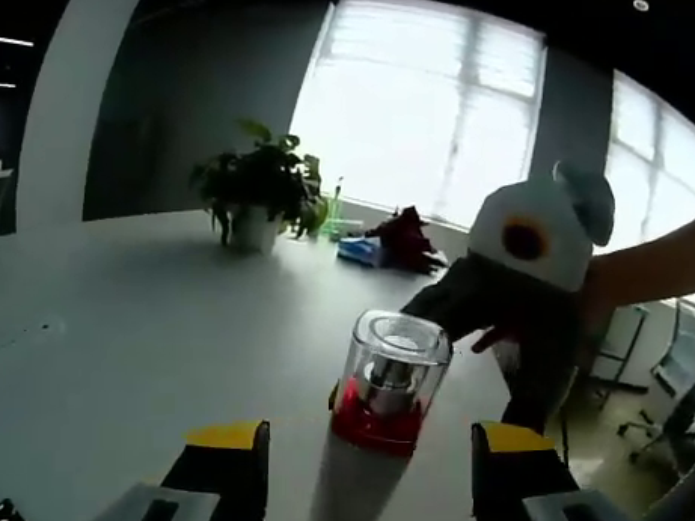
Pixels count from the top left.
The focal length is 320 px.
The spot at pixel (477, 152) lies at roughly 2.079 m from the camera.
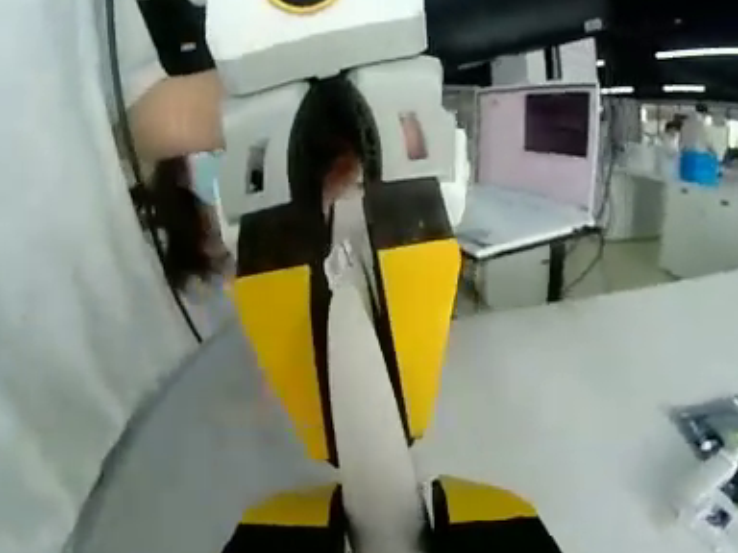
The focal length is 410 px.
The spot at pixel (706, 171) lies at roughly 2.097 m from the camera.
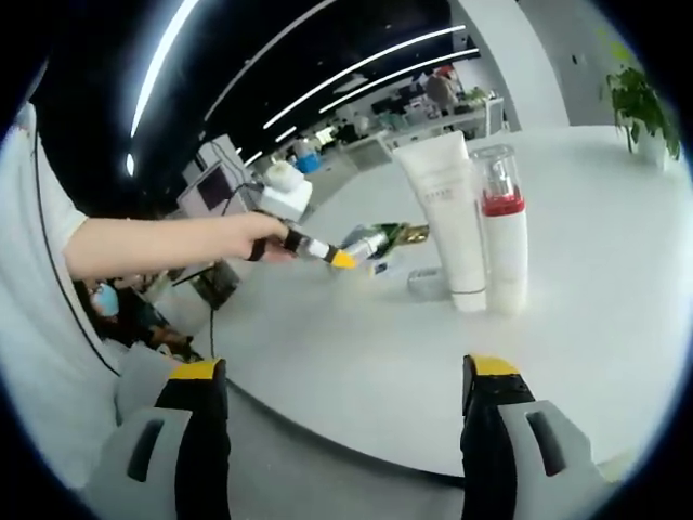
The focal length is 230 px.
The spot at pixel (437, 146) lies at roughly 0.152 m from the camera.
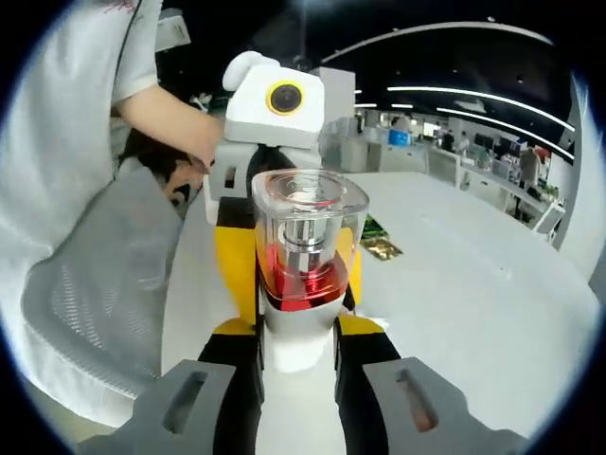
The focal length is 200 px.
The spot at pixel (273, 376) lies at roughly 0.155 m from the camera.
